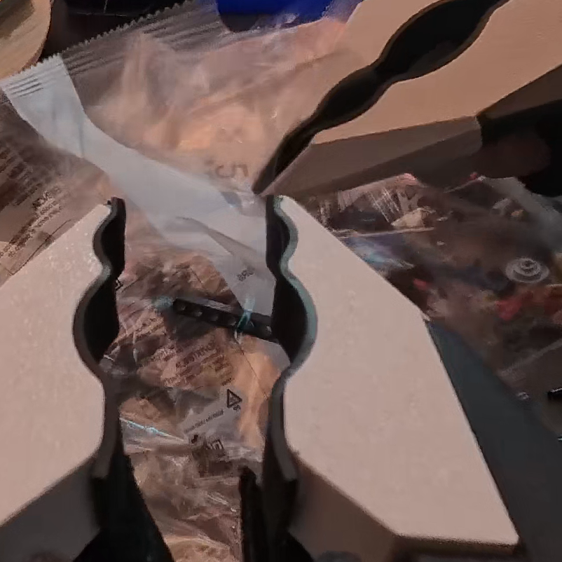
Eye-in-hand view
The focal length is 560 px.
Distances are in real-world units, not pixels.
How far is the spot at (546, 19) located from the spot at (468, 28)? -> 0.027 meters
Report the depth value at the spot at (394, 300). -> 0.102 meters
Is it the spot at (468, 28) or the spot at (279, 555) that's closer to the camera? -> the spot at (468, 28)
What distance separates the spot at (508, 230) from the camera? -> 0.311 meters
